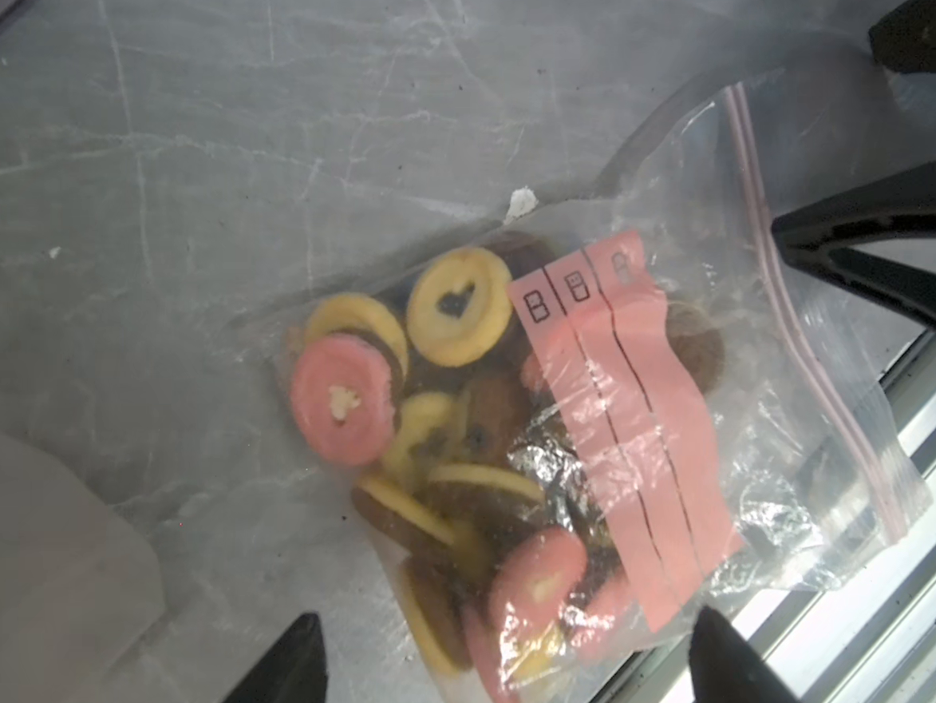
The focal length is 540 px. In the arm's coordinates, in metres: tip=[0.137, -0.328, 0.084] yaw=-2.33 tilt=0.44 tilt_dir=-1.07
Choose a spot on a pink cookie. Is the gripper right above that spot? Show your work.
Pink cookie: at (340, 383)
Going straight down, the gripper lands at: (492, 552)
Error right in the picture ≈ -0.036 m
Error up in the picture ≈ 0.038 m
Picture right, in the arm's axes = (cos(yaw), sin(yaw)) = (cos(-2.33), sin(-2.33)) = (-0.688, -0.725)
Picture up, in the arm's axes = (-sin(yaw), cos(yaw)) = (0.725, -0.688)
Move = error right × picture right + error up × picture up = -0.036 × (-0.688, -0.725) + 0.038 × (0.725, -0.688) = (0.052, 0.000) m
Goal = tip + move = (0.137, -0.328) + (0.052, 0.000) = (0.189, -0.328) m
Length of the move = √(0.052² + 0.000²) = 0.052 m
Lined up (within 0.02 m)? 0.052 ≥ 0.02, so no
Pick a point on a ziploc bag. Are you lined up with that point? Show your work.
Ziploc bag: at (574, 407)
Going straight down, the gripper lands at: (492, 552)
Error right in the picture ≈ 0.019 m
Error up in the picture ≈ 0.033 m
Picture right, in the arm's axes = (cos(yaw), sin(yaw)) = (cos(-2.33), sin(-2.33)) = (-0.688, -0.725)
Picture up, in the arm's axes = (-sin(yaw), cos(yaw)) = (0.725, -0.688)
Move = error right × picture right + error up × picture up = 0.019 × (-0.688, -0.725) + 0.033 × (0.725, -0.688) = (0.011, -0.036) m
Goal = tip + move = (0.137, -0.328) + (0.011, -0.036) = (0.148, -0.364) m
Length of the move = √(0.011² + (-0.036)²) = 0.038 m
Lined up (within 0.02 m)? 0.038 ≥ 0.02, so no
